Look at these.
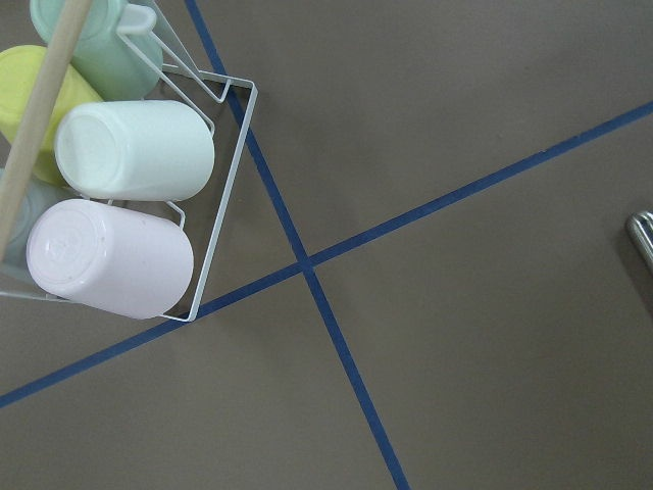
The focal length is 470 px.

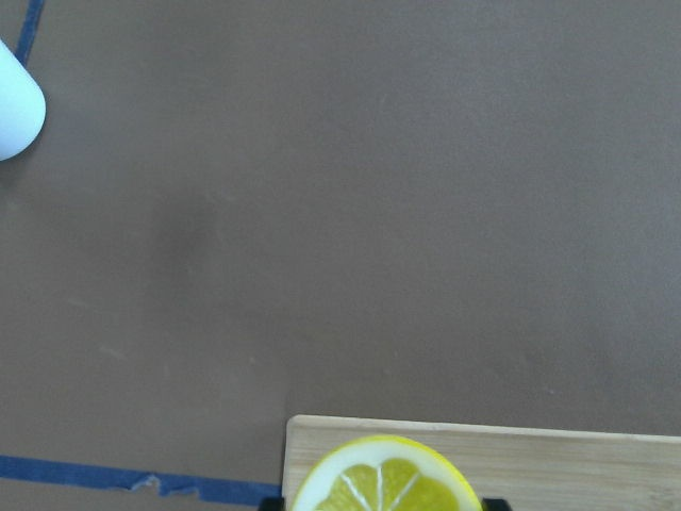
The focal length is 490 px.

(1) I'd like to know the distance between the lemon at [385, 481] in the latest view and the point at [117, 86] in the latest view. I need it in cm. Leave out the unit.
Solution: 26.4
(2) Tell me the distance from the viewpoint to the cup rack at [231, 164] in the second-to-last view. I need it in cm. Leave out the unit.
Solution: 44.0
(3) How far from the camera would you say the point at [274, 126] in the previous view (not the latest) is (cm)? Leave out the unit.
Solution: 44.4
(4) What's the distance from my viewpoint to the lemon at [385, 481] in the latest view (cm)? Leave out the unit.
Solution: 13.6
